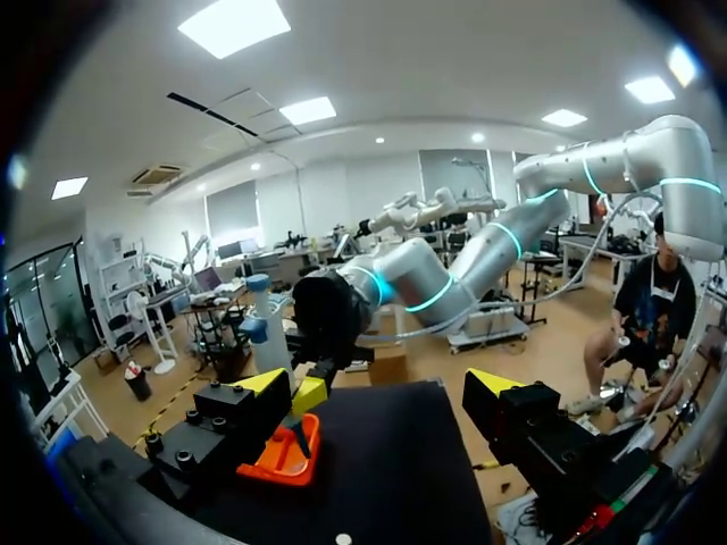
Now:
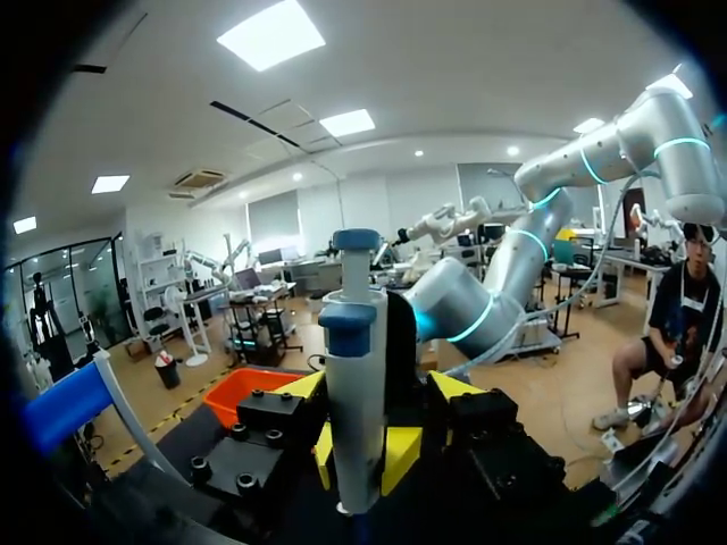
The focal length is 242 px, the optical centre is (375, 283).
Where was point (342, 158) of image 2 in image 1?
[301, 146]
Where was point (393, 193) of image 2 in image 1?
[353, 181]
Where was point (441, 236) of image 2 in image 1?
[404, 228]
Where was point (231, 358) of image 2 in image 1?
[198, 362]
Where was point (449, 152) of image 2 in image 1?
[411, 139]
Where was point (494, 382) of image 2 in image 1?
[464, 371]
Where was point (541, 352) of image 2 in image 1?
[508, 339]
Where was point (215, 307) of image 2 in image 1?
[178, 310]
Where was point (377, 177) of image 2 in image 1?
[337, 165]
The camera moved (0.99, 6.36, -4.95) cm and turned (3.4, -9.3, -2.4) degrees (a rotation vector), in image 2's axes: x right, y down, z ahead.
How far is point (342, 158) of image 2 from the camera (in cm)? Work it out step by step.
Same point in image 1: (301, 146)
Lens distortion: too large to triangulate
Depth by eye ≈ 371.8 cm
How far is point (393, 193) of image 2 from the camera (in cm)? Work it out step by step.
Same point in image 1: (353, 181)
Lens distortion: too large to triangulate
Depth by eye ≈ 494.3 cm
